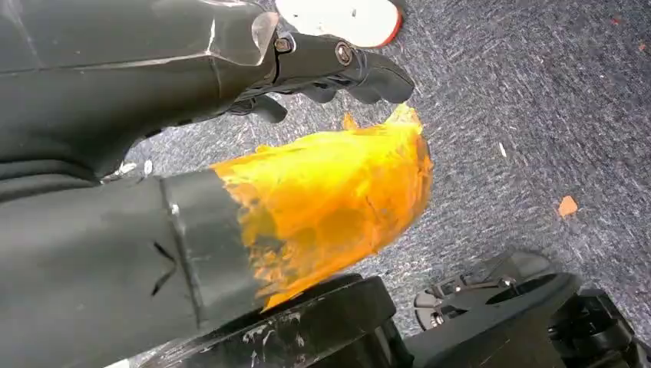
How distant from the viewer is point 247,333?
0.311ft

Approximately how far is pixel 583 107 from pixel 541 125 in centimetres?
5.9

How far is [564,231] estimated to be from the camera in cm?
49.8

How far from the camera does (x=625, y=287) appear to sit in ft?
1.496

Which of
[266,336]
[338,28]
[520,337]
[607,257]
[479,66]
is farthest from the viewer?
[338,28]

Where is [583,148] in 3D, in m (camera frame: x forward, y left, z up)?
(0.495, -0.383, 0.057)

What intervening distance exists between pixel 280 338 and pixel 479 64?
0.621m

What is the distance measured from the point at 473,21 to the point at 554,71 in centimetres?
17.0

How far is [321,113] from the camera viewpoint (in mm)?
770

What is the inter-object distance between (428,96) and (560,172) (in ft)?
0.849

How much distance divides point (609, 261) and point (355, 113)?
1.673ft

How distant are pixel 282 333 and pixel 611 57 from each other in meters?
0.626

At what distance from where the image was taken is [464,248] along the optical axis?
574mm

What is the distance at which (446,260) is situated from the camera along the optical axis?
0.589 meters

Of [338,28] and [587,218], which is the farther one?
[338,28]

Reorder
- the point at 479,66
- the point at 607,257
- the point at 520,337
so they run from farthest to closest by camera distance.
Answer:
1. the point at 479,66
2. the point at 607,257
3. the point at 520,337

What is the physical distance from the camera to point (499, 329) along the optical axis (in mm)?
135

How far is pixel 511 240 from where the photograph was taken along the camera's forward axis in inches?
21.08

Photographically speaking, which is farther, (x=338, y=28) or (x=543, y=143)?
(x=338, y=28)

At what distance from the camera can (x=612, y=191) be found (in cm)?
47.2

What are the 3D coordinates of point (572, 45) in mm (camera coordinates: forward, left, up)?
(511, -379, 221)

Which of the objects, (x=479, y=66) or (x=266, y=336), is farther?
(x=479, y=66)

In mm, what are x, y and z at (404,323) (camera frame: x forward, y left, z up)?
(622, -139, -263)
